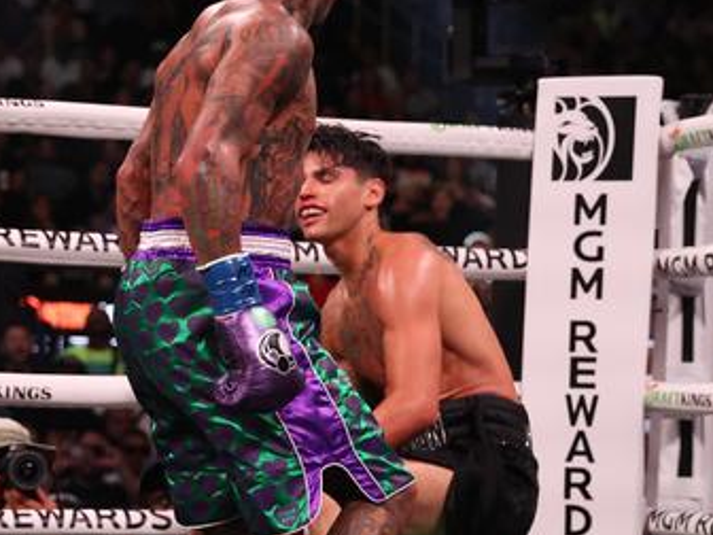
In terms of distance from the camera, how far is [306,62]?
366cm

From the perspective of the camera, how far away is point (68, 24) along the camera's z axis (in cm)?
1343

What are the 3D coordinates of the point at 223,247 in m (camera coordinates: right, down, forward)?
(-0.22, -0.03, 3.45)

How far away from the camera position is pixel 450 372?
4.71 meters

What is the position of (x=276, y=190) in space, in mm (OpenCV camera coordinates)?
(-139, -135, 3709)

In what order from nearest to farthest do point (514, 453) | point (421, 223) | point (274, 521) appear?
point (274, 521) < point (514, 453) < point (421, 223)

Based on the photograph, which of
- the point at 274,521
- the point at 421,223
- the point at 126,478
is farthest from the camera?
the point at 421,223

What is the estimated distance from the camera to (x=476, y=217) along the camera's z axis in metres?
10.5

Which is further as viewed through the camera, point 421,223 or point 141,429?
point 421,223

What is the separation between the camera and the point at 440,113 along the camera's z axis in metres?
13.8

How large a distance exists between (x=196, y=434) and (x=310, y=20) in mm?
780

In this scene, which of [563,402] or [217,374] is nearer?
[217,374]

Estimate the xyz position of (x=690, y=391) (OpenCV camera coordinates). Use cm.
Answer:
(78, 29, 494)

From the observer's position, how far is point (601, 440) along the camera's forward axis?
16.7 ft

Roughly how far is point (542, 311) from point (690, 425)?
18.3 inches

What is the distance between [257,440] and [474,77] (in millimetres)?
2783

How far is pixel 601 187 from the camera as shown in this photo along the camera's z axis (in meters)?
5.15

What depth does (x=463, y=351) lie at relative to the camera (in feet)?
15.3

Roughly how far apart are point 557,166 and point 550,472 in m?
0.75

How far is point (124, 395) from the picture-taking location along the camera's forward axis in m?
4.84

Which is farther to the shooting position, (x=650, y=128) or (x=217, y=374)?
(x=650, y=128)

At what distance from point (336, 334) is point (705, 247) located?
92 cm

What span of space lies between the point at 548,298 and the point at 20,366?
3130mm
